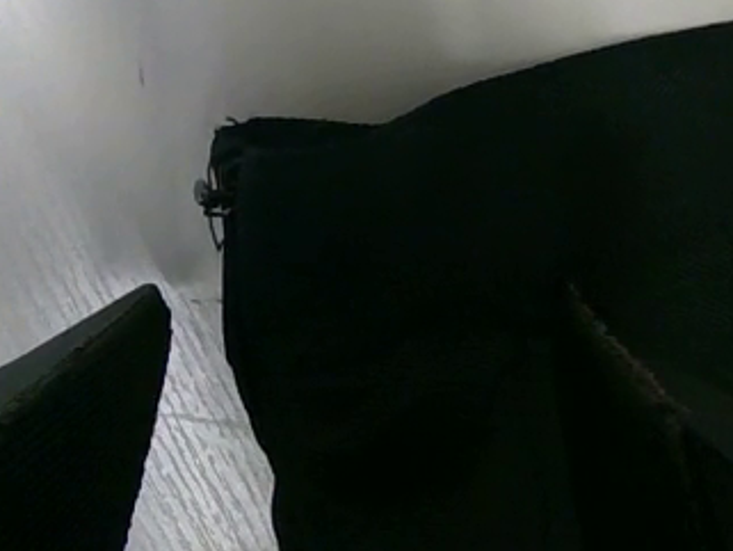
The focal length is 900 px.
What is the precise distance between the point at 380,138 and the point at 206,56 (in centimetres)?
3.1

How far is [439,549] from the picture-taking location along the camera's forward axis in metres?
0.174

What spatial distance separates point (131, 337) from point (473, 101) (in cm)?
6.4

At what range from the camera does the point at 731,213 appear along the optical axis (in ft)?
0.502

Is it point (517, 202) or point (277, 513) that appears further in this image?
point (277, 513)

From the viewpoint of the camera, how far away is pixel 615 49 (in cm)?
14.4

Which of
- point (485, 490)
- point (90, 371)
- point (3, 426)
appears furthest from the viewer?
point (485, 490)

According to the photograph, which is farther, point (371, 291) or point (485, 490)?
point (485, 490)

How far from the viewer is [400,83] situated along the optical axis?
14.6cm

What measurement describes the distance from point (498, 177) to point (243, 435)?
7.1cm

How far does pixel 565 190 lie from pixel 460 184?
0.019 meters

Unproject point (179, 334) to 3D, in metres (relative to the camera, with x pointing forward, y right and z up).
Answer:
(0.165, -0.034, -0.010)

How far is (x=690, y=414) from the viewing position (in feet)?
0.299

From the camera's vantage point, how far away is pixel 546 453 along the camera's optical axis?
0.167 metres

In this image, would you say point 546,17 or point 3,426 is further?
point 546,17

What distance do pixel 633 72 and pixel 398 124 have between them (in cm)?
4.0

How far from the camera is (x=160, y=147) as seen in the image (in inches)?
5.83

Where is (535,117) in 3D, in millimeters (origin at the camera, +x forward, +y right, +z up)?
(145, 28, 26)

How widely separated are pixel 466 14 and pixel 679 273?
0.060 m

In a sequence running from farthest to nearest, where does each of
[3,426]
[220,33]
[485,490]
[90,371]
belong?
[485,490]
[220,33]
[90,371]
[3,426]

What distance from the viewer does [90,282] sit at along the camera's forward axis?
0.520 ft

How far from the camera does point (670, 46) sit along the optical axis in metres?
0.144

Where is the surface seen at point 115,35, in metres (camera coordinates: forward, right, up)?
(0.139, -0.039, 0.038)
